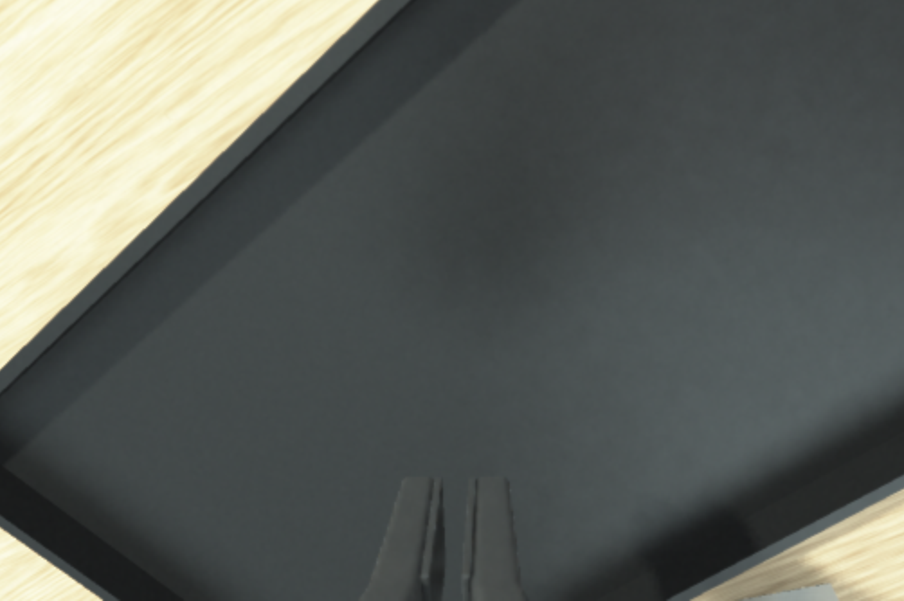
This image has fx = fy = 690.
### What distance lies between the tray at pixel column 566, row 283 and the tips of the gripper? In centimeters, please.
7.0 cm.

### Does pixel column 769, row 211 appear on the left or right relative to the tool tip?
Right.

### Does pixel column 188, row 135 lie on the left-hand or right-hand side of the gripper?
Left.

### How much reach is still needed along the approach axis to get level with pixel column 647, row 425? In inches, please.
2.3 in.

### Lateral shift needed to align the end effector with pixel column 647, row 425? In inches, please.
2.1 in right.

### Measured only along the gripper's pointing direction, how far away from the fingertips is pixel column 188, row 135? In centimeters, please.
6.0 cm.

